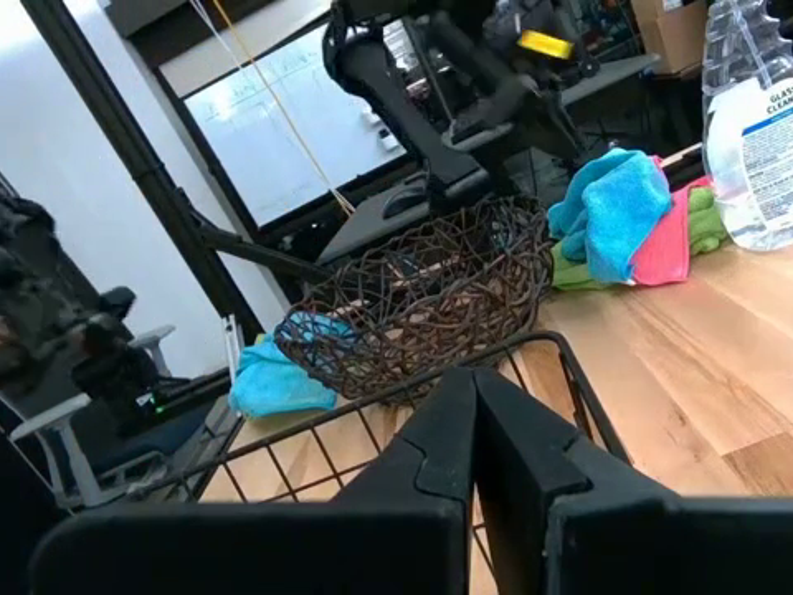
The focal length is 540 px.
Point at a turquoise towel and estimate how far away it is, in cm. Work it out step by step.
Pixel: (605, 217)
Edge pixels: (578, 260), (651, 161)
Size in the image = √((651 - 578)² + (260 - 161)²) = 123 px
True size ≈ 12.7 cm
Distance = focal length · true size / size in the image = 540 · 12.7 / 123 = 55.8 cm
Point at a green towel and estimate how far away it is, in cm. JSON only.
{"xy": [572, 280], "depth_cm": 58.5}
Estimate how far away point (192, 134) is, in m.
3.228
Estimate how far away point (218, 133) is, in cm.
324.4
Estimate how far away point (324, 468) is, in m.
0.497
